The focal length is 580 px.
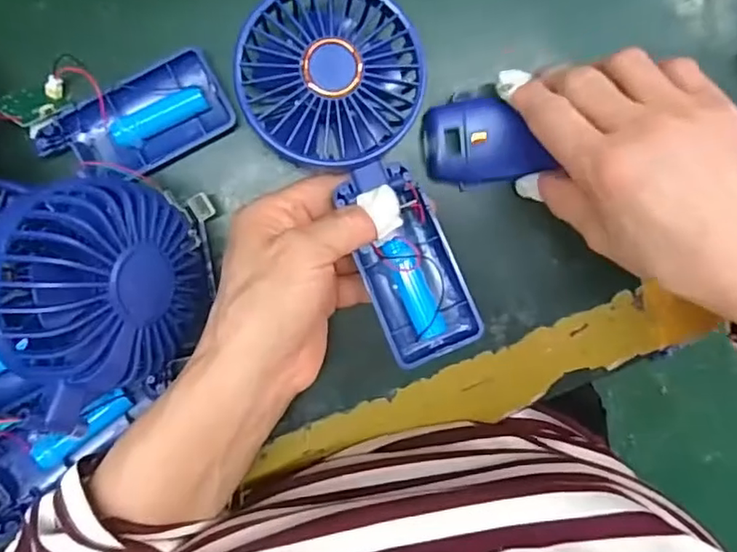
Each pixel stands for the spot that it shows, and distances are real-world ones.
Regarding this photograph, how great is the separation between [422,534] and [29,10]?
307 mm

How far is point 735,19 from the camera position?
31.8cm

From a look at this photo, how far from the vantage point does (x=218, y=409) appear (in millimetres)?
234

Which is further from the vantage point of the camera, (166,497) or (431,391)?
(431,391)

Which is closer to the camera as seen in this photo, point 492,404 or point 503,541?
point 503,541

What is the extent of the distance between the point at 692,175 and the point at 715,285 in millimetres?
46

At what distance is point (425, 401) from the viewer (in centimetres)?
32.1

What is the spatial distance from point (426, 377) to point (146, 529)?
0.153 meters

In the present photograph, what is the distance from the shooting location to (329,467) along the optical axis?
30.8 cm

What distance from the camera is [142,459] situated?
0.238 meters

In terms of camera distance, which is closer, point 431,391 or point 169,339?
point 169,339

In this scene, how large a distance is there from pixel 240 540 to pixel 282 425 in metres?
0.085

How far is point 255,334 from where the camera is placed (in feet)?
0.744

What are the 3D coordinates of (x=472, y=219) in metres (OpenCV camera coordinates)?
(0.056, -0.031, 0.313)

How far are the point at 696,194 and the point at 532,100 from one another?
0.081 m

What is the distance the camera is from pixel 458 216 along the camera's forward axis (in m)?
0.313

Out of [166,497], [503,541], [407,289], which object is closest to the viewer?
[503,541]

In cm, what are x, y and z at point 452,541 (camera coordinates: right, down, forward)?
(3.1, 9.8, 22.4)

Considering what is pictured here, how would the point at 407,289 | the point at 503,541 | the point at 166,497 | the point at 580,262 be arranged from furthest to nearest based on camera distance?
the point at 580,262
the point at 407,289
the point at 166,497
the point at 503,541

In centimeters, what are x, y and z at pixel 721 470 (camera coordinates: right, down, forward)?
(67.9, 37.1, 117.5)

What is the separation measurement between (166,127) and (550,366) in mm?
242

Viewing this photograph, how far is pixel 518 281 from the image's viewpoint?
0.317m

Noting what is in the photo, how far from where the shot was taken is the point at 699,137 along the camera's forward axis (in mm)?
237
